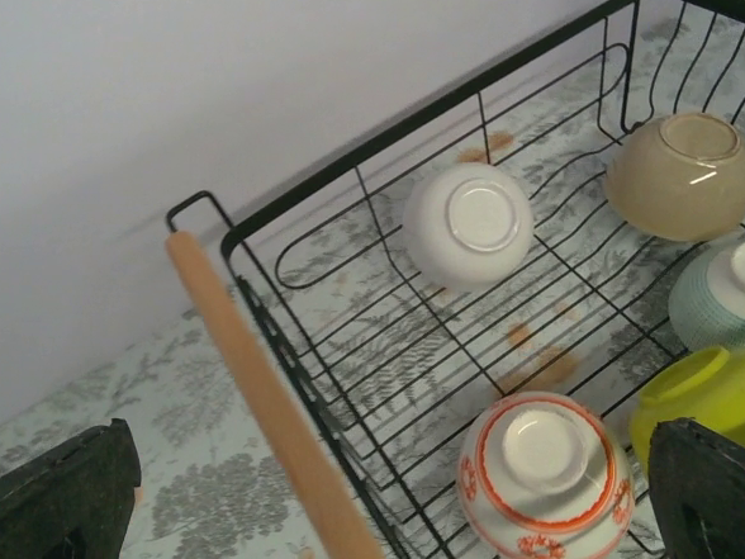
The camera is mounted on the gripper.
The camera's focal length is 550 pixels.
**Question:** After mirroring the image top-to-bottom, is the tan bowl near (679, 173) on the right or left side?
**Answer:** Right.

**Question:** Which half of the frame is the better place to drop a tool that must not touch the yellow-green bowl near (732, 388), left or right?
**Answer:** Left.

